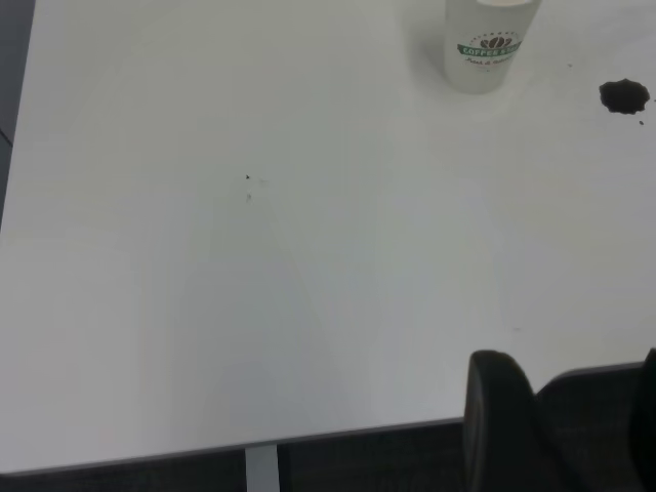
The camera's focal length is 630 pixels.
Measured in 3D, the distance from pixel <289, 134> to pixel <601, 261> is 11.5 in.
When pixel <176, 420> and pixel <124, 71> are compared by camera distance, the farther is pixel <124, 71>.
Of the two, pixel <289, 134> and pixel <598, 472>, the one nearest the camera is pixel <289, 134>.
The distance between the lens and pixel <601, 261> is 20.2 in.
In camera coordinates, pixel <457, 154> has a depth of 22.3 in.
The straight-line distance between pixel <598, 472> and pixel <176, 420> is 41.1 in.
